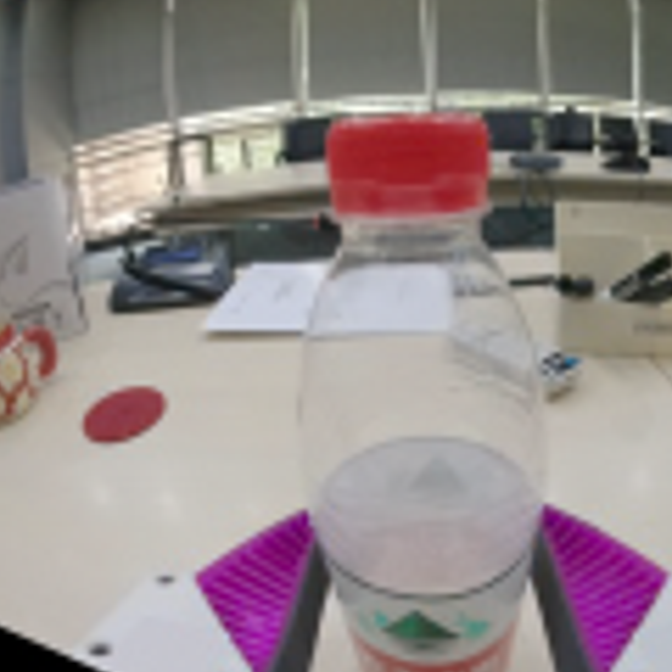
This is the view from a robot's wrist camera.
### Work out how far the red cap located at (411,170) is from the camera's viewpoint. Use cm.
~8.2 cm.

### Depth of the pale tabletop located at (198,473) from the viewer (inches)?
~13.8 in.

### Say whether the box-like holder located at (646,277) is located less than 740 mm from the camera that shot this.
Yes.

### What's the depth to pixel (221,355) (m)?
~0.521 m.

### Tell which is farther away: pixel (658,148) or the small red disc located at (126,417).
Pixel (658,148).

